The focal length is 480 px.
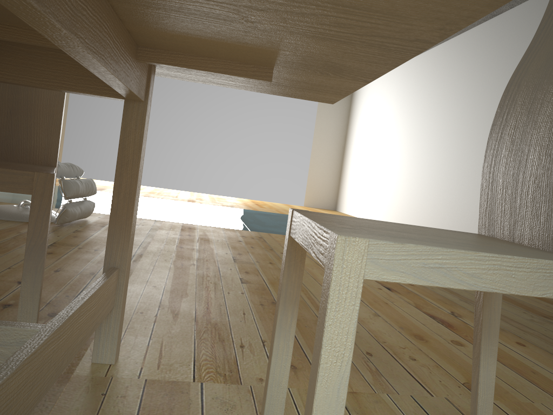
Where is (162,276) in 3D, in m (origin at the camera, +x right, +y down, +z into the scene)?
(-0.50, 0.36, 2.09)

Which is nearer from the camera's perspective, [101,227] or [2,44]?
[2,44]

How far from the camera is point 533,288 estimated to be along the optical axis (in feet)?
2.04

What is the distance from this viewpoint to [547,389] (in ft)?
4.50

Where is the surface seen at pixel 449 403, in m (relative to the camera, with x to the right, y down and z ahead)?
(0.43, 0.52, 1.19)

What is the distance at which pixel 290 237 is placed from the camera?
934 mm

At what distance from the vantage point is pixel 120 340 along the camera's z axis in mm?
1188

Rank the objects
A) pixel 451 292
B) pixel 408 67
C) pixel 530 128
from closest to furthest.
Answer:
pixel 530 128, pixel 451 292, pixel 408 67

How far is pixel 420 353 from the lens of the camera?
5.05 feet

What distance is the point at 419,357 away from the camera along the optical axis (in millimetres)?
1492

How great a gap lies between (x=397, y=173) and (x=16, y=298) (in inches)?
233

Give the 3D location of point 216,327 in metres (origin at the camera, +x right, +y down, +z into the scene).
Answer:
(-0.19, 0.42, 1.52)

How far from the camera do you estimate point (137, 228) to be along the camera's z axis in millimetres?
3397

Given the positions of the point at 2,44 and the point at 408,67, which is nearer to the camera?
the point at 2,44

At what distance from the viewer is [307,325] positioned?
5.49ft

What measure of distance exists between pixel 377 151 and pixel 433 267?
7.32 meters

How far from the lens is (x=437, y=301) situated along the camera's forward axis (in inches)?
92.4

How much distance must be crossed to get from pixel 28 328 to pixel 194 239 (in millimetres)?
2605

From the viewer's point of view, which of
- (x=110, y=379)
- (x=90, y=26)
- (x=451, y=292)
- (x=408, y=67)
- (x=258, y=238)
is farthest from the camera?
(x=408, y=67)

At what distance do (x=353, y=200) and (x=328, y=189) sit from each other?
1038 millimetres

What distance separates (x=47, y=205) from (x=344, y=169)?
8494 mm

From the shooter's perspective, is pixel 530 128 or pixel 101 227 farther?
pixel 101 227

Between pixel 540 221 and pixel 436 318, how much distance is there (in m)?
1.33
